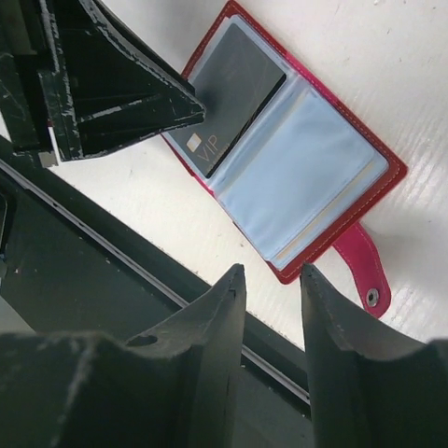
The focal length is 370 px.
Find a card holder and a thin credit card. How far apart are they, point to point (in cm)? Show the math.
Card holder: pixel (305, 172), depth ~ 22.0 cm
Thin credit card: pixel (239, 79), depth ~ 23.2 cm
Difference across the image ~ 7.4 cm
Depth difference = 23.2 - 22.0 = 1.2 cm
Distance = sqrt(difference across the image**2 + depth difference**2) = sqrt(7.4**2 + 1.2**2) = 7.5 cm
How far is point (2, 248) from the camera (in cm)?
38.1
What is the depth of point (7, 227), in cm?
37.4
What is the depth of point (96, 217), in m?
0.321
